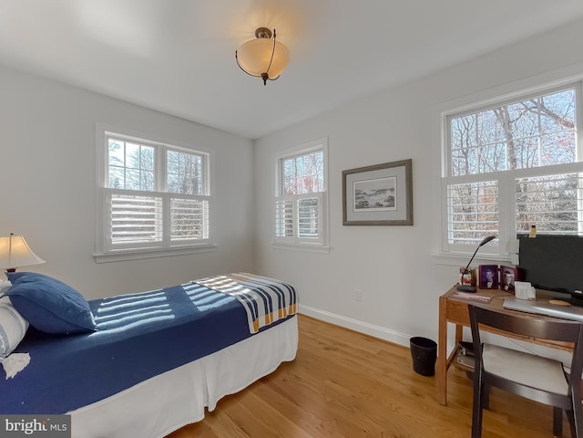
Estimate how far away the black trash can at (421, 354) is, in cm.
211.1
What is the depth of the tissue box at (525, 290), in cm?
172.3
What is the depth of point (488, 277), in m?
2.012
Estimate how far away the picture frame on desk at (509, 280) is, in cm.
193.7
